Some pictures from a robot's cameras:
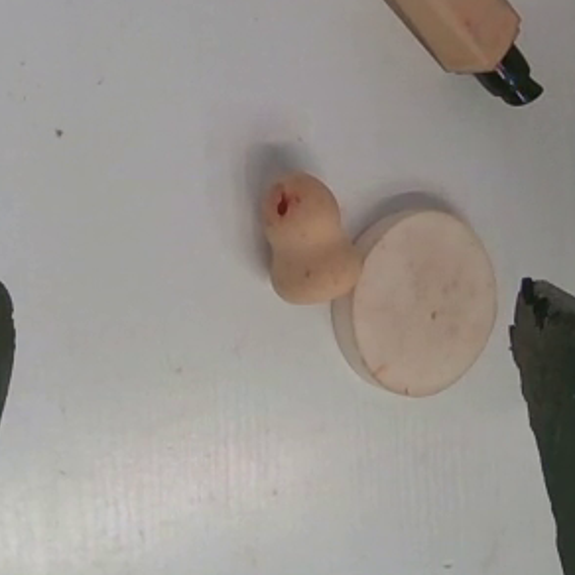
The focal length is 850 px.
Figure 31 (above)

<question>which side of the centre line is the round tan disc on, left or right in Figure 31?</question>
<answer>Right.</answer>
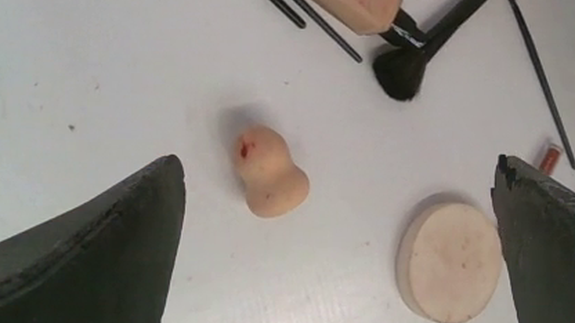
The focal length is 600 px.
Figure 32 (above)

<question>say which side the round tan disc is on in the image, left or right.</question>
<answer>Right.</answer>
